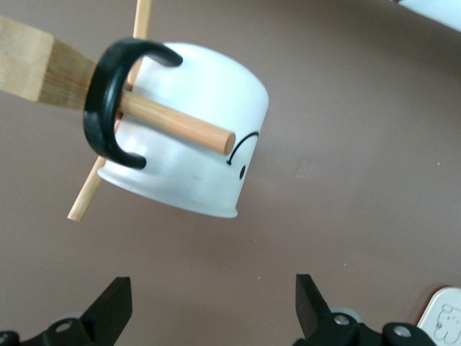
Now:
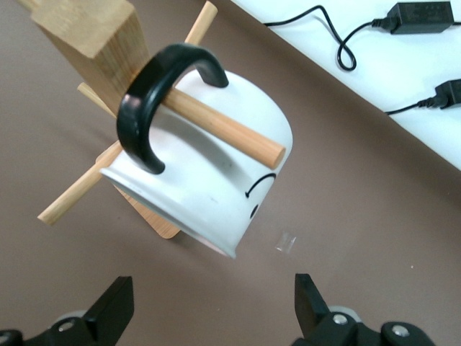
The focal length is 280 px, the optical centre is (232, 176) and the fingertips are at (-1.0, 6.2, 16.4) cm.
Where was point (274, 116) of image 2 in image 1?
[237, 80]
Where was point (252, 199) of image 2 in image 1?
[236, 164]
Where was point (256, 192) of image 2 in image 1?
[239, 156]
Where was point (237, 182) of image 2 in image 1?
[215, 156]
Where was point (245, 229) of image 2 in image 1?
[238, 189]
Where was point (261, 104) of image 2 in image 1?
[223, 69]
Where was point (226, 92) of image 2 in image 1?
[183, 69]
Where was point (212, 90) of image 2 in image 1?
[170, 71]
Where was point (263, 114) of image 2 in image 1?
[226, 82]
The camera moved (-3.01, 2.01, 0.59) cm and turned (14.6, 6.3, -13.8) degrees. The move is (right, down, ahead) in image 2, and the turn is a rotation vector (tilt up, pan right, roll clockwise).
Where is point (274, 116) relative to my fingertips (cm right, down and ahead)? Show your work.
Same point in image 1: (237, 80)
Lens distortion: small
Corrected for the turn = (237, 80) rotated by (-14.6, -6.3, 13.8) degrees = (220, 154)
Shift in x = 220 - 274 = -54 px
Pixels from centre = 220 - 232 = -12 px
Depth = (focal length · move right - pixels from centre · move ahead) / shift = (280 · (-3.01) - (-12) · 0.59) / (-54) = (-842.8 - (-7.08)) / (-54) = -835.72 / (-54) = 15.5 cm
Right of the camera = (x - centre x) · depth / focal length = (274 - 232) · 15.5 / 280 = 2.3 cm
Down from the camera = (y - centre y) · depth / focal length = (116 - 176) · 15.5 / 280 = -3.3 cm
From the fingertips = (right, down, depth) - fingertips = (2.3, -3.3, 15.5) - (-1.0, 6.2, 16.4) = (3.3, -9.5, -0.9) cm
Between the fingers? no
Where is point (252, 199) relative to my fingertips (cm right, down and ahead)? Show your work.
Same point in image 1: (236, 164)
Lens distortion: small
Corrected for the turn = (236, 164) rotated by (-14.6, -6.3, 13.8) degrees = (199, 233)
Shift in x = 199 - 252 = -53 px
Pixels from centre = 199 - 232 = -33 px
Depth = (focal length · move right - pixels from centre · move ahead) / shift = (280 · (-3.01) - (-33) · 0.59) / (-53) = (-842.8 - (-19.47)) / (-53) = -823.33 / (-53) = 15.5 cm
Right of the camera = (x - centre x) · depth / focal length = (252 - 232) · 15.5 / 280 = 1.1 cm
Down from the camera = (y - centre y) · depth / focal length = (199 - 176) · 15.5 / 280 = 1.3 cm
From the fingertips = (right, down, depth) - fingertips = (1.1, 1.3, 15.5) - (-1.0, 6.2, 16.4) = (2.1, -4.9, -0.9) cm
Between the fingers? no
